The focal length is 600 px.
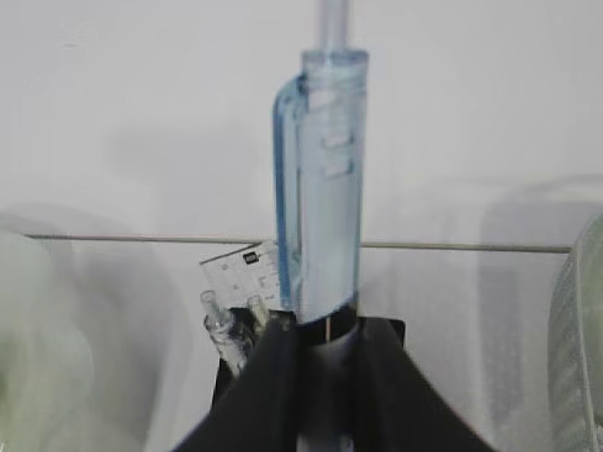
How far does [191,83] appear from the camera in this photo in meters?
0.45

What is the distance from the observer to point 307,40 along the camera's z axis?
454 mm

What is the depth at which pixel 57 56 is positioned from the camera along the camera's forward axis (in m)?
0.47

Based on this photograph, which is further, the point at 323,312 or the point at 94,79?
the point at 94,79

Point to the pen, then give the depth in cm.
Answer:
(324,209), 10.2 cm

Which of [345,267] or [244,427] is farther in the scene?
[345,267]

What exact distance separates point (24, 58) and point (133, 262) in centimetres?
20.6

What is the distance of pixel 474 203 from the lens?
378 mm

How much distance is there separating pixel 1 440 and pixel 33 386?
0.101ft

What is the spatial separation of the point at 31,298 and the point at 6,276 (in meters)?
0.03

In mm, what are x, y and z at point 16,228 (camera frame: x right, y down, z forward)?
(-185, 1, 405)

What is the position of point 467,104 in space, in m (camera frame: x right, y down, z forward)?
(0.115, -0.085, 0.413)

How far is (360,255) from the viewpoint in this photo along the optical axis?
371mm

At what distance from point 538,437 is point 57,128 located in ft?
1.21

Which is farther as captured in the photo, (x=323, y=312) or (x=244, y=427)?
(x=323, y=312)

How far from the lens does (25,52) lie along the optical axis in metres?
0.47

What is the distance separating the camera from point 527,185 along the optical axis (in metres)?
0.38

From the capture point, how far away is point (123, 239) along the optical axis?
39.6 centimetres
